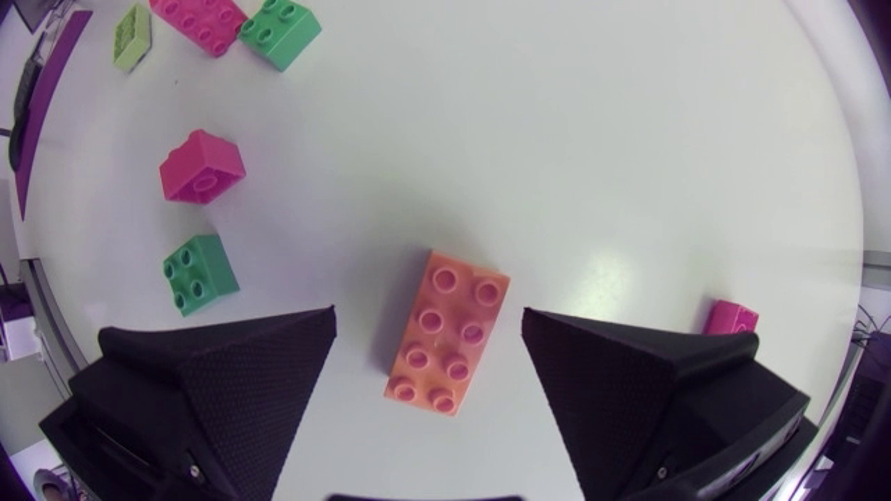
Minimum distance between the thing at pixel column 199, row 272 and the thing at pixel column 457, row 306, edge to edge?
About 8 cm.

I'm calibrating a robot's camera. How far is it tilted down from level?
About 86°.

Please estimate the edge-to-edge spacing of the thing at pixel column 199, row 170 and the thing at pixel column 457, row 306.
About 9 cm.

